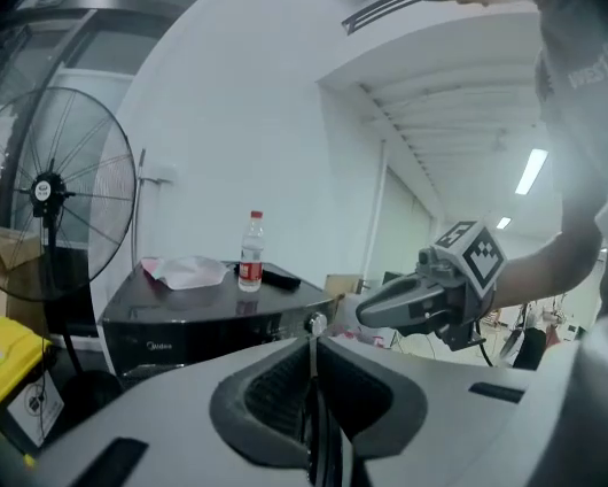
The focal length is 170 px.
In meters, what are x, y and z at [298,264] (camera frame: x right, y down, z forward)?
(-0.042, 0.168, 1.363)

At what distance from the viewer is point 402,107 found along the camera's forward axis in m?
1.43

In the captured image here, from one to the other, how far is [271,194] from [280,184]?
0.10 meters

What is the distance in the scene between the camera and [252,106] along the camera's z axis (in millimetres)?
938

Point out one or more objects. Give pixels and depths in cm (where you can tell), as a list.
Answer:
- machine [215,316]: 30.8 cm
- standing fan [47,188]

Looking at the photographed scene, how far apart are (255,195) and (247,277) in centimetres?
74.1

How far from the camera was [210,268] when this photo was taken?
461 mm

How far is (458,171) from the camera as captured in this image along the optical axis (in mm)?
2086

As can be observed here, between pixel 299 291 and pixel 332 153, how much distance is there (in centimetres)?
126.9

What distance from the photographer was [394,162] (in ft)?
7.11

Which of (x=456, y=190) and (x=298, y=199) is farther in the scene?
(x=456, y=190)

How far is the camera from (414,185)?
271.8 cm

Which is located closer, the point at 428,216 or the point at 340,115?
the point at 340,115

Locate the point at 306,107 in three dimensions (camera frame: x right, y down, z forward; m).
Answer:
(0.010, -1.056, 1.161)

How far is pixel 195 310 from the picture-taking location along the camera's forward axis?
307 millimetres

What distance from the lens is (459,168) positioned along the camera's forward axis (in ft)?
6.56

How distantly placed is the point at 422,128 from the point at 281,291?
2379 mm

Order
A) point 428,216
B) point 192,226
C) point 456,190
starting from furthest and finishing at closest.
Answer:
point 428,216, point 456,190, point 192,226
